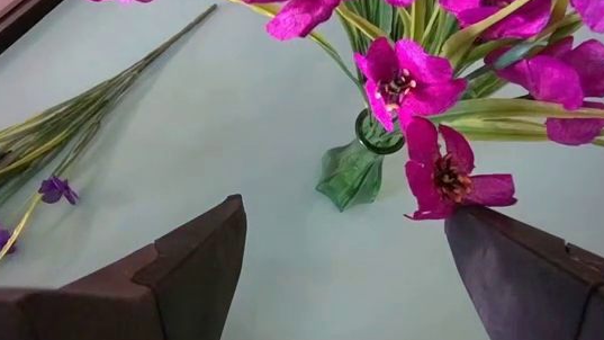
(1) In photo terms, if a rope tied to the purple flower at pixel 54,189 is pulled rightwards, does the purple flower at pixel 54,189 move toward the centre or away from the centre?
Solution: toward the centre
(2) If the stray magenta bloom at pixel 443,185 and the purple flower at pixel 54,189 were towed in a line straight toward the camera, would the stray magenta bloom be in front?
Solution: yes
(3) A rangefinder aimed at the stray magenta bloom accidentally measured the purple flower at pixel 54,189 instead. Is the resulting reading for the stray magenta bloom too low or too high?
Solution: too high
(4) Would moving the purple flower at pixel 54,189 leftward in the camera view bring it horizontally closer to the stray magenta bloom?
Solution: no
(5) Once the photo is flipped left to right, which side of the frame holds the stray magenta bloom, right or left?
Solution: left
